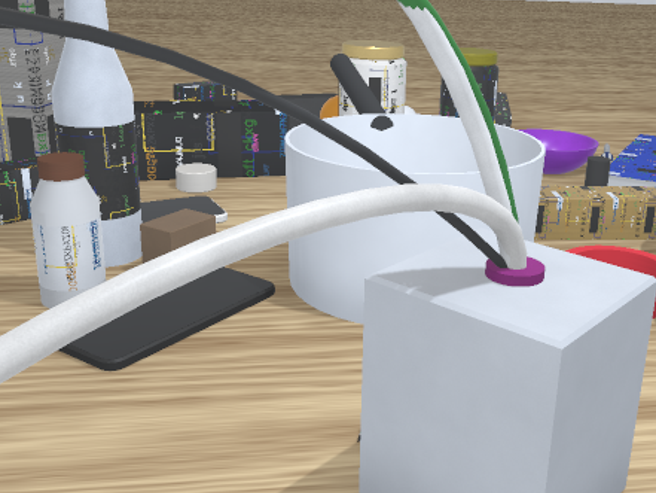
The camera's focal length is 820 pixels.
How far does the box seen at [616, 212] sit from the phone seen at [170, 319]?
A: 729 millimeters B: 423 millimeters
B
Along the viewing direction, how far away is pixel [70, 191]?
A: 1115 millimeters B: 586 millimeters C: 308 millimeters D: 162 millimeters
B
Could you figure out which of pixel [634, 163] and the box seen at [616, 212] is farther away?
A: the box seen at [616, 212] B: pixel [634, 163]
B
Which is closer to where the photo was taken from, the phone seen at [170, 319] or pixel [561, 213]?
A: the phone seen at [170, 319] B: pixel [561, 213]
A
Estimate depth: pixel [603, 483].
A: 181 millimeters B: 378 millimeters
B
